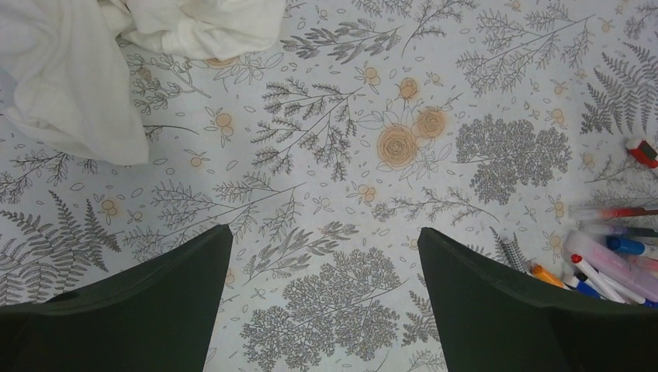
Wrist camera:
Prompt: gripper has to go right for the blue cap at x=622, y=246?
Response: yes

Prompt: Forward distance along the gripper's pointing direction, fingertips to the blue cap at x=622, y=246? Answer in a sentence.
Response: The fingertips would draw level with the blue cap at x=622, y=246 after a forward move of 0.094 m.

